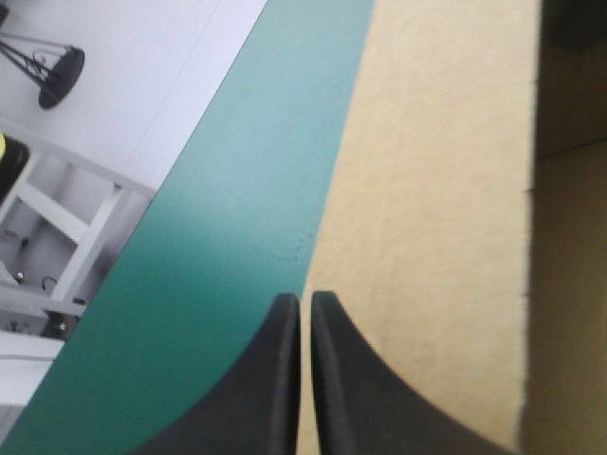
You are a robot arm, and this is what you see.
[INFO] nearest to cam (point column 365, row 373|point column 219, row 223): point column 365, row 373
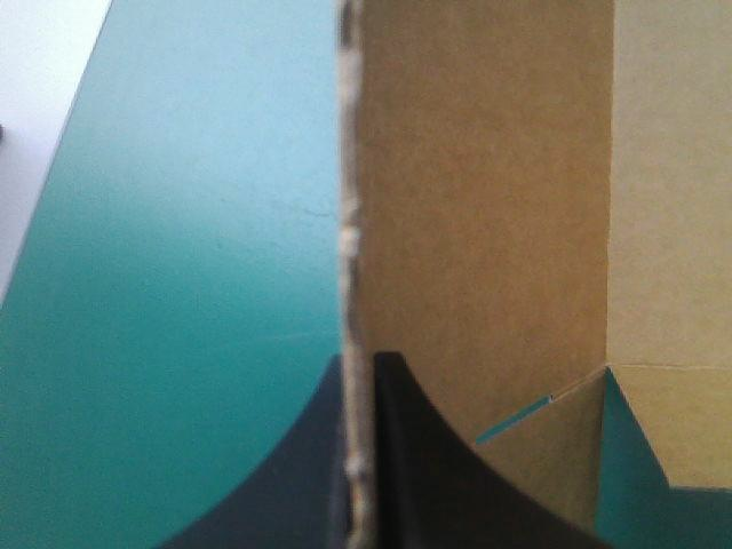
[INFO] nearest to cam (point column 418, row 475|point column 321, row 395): point column 418, row 475
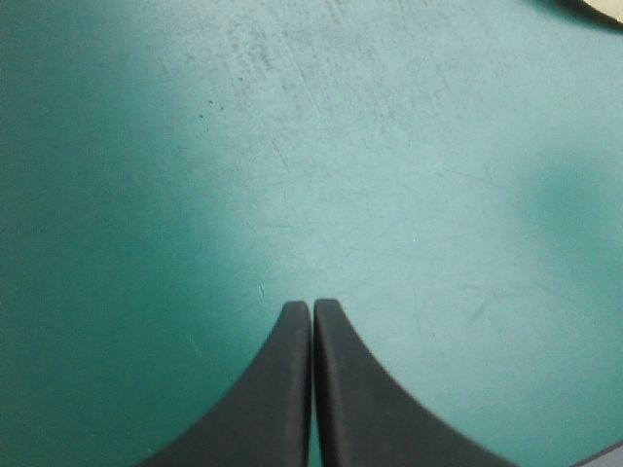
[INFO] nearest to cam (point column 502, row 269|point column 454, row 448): point column 454, row 448
